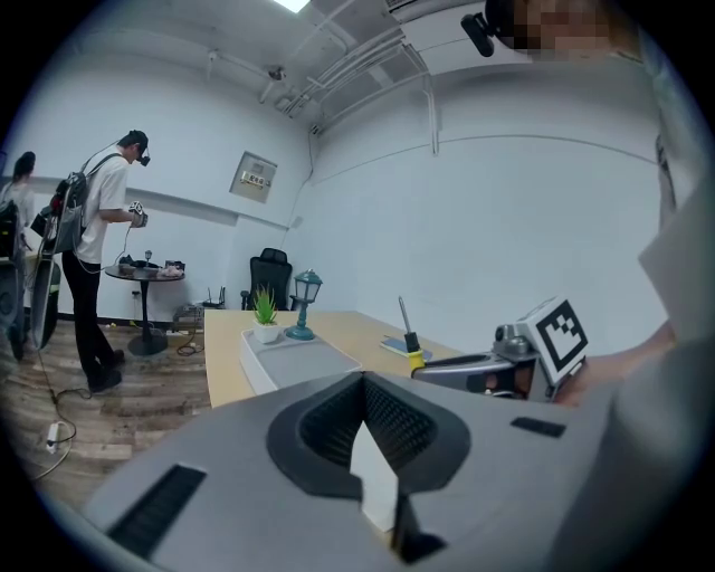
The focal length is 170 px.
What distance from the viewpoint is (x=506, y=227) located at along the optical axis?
0.717 meters

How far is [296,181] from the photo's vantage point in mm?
2007

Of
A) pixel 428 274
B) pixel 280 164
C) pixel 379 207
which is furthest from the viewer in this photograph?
pixel 280 164

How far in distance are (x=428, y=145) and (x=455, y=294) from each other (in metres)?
1.135

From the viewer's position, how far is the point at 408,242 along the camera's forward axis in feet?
3.630

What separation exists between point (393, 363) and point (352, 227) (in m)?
1.211

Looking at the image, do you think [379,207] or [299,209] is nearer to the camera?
[379,207]

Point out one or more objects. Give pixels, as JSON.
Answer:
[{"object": "screwdriver", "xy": [409, 335]}]

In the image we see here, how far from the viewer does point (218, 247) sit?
159.7 centimetres

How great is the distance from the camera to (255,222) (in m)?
1.810

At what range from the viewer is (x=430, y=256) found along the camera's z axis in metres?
1.001

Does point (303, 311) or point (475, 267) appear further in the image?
point (475, 267)

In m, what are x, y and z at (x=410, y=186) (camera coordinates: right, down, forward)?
(0.378, -0.742, 1.113)

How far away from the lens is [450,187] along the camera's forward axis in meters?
0.923

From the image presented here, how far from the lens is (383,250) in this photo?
1.230 m

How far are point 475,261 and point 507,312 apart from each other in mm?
321

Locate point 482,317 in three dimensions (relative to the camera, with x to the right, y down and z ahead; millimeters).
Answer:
(661, 172, 785)

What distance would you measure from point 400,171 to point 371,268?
2.699ft
